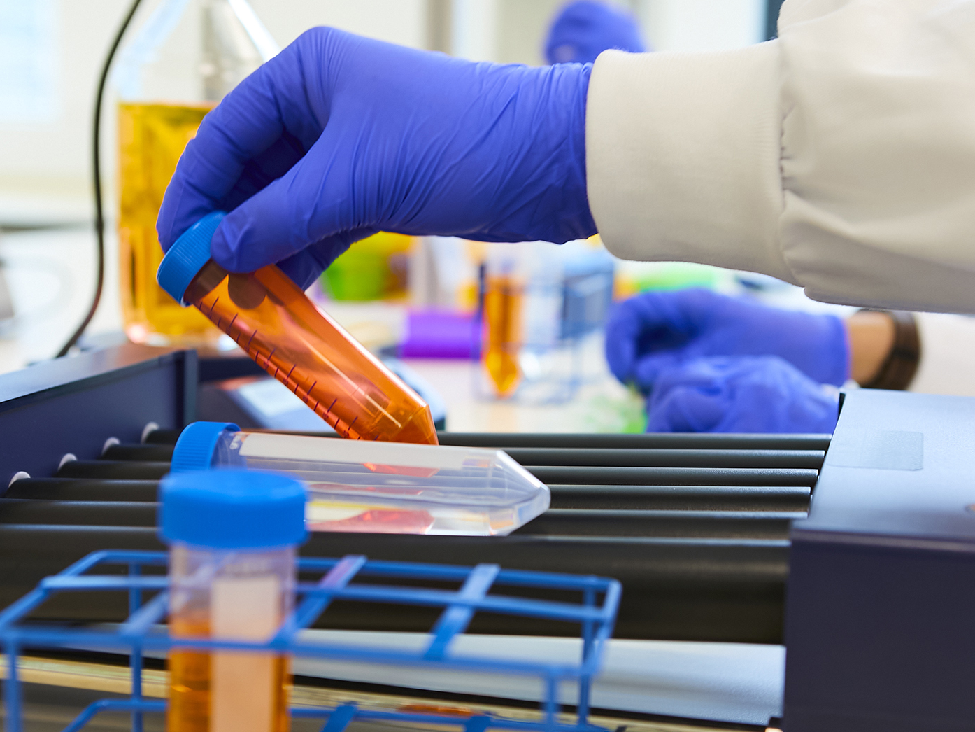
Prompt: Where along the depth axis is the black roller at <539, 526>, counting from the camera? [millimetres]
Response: 390 millimetres

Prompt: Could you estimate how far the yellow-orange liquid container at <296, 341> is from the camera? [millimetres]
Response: 473 millimetres

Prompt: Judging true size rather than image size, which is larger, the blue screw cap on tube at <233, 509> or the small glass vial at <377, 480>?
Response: the small glass vial

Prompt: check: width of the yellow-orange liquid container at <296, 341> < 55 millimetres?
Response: yes

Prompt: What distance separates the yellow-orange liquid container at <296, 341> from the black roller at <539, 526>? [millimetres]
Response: 134 millimetres

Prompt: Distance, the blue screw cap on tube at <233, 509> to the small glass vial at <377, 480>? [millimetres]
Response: 121 millimetres

